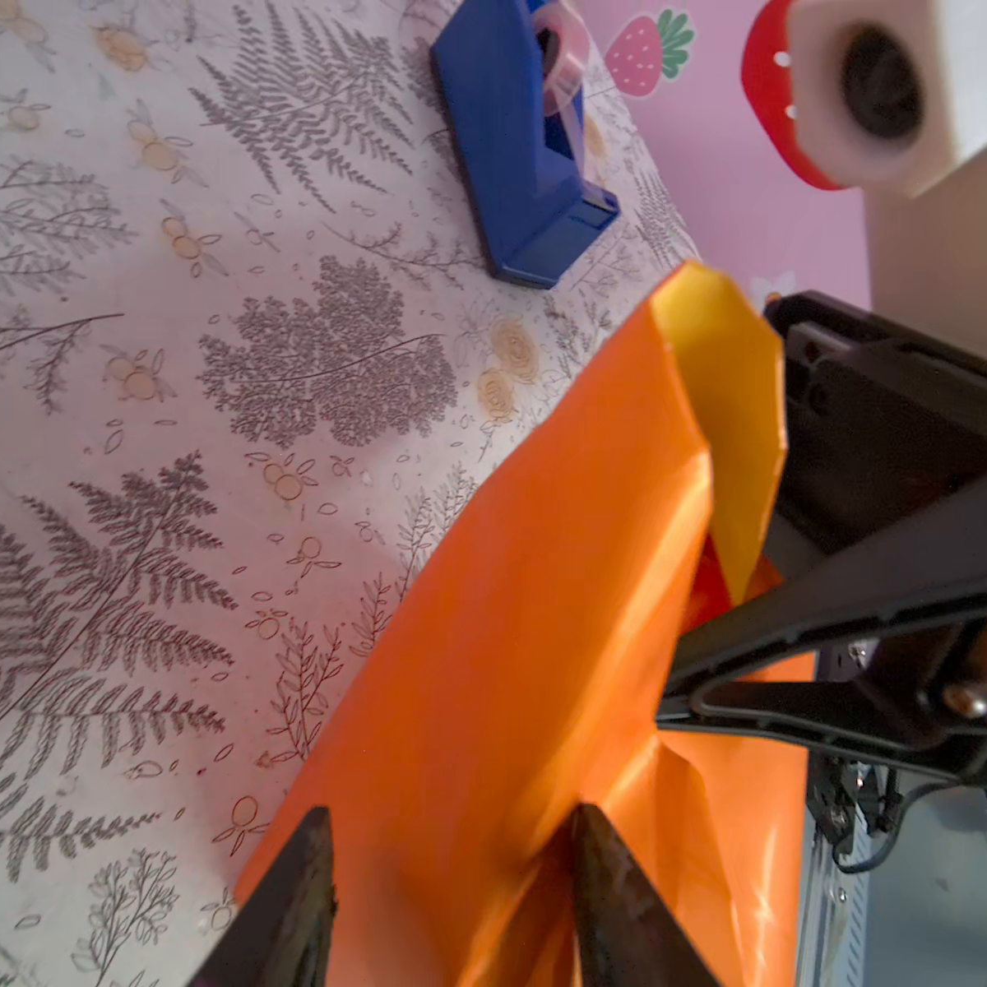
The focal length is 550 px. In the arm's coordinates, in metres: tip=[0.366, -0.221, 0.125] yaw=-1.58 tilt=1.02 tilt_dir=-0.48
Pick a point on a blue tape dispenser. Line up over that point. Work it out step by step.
Blue tape dispenser: pixel (508, 56)
Where the gripper would land: (460, 825)
Error right in the picture: about 0.073 m
Error up in the picture: about 0.346 m
Picture right, in the arm's axes = (cos(yaw), sin(yaw)) = (cos(-1.58), sin(-1.58)) = (-0.009, -1.000)
Picture up, in the arm's axes = (-sin(yaw), cos(yaw)) = (1.000, -0.009)
Move = error right * picture right + error up * picture up = 0.073 * (-0.009, -1.000) + 0.346 * (1.000, -0.009) = (0.345, -0.076) m
Target = tip + move = (0.366, -0.221) + (0.345, -0.076) = (0.711, -0.297) m
Distance to move = sqrt(0.345^2 + (-0.076)^2) = 0.353 m
Lined up to begin with (within 0.02 m)? 0.353 >= 0.02, so no
